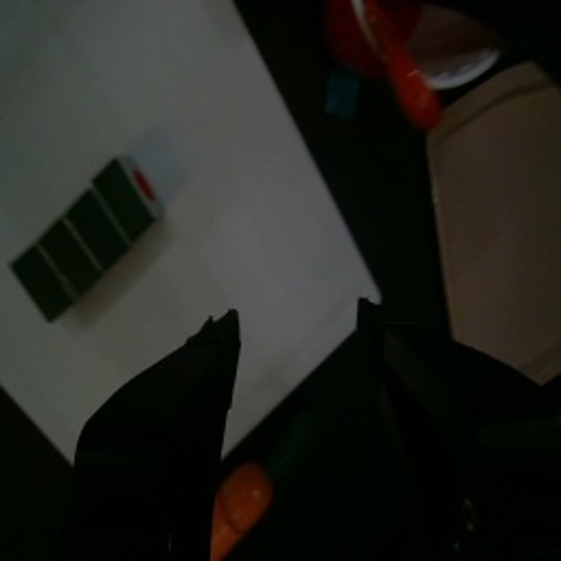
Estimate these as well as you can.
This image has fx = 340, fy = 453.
distance the spot at pixel (128, 224) to the spot at pixel (196, 233) (meters) = 0.053
the spot at pixel (1, 369) camera depth (meters) = 0.267
the spot at pixel (128, 224) or the spot at pixel (185, 259) in front = spot at pixel (128, 224)
